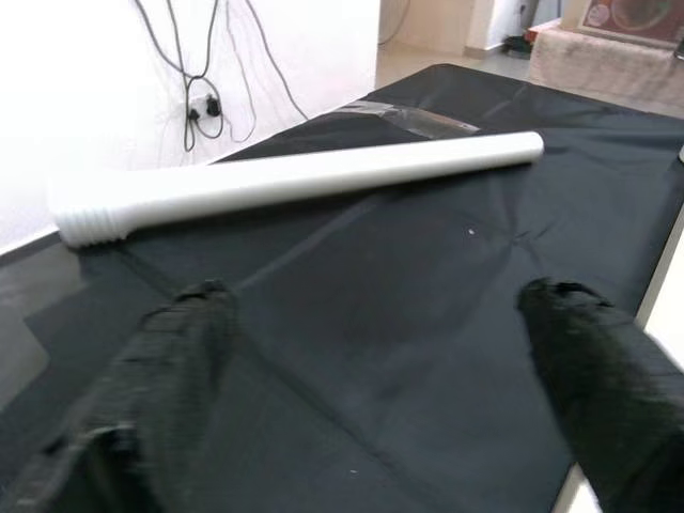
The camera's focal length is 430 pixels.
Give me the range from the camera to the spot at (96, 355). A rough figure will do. Roughly 9 inches.
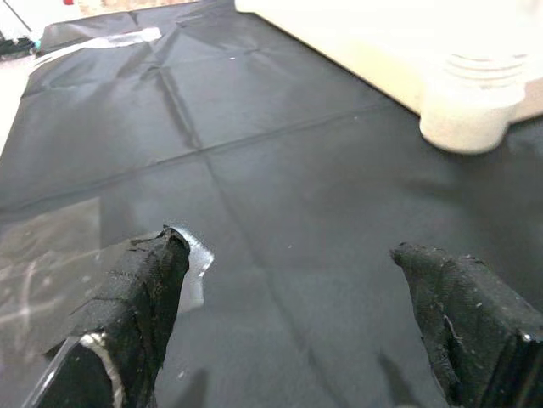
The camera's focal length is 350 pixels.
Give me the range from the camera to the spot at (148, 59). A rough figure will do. Roughly 18 inches.
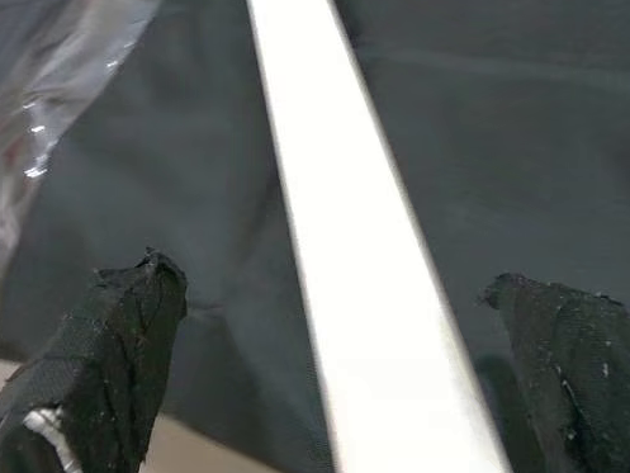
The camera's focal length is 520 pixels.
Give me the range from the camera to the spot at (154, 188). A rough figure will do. Roughly 8 inches.
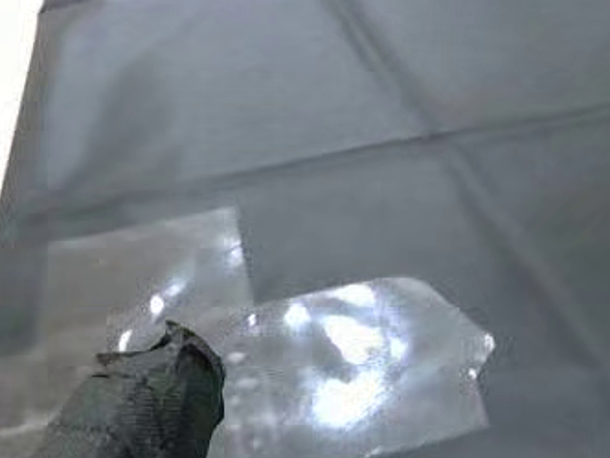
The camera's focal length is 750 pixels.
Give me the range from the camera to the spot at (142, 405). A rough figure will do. Roughly 3 inches.
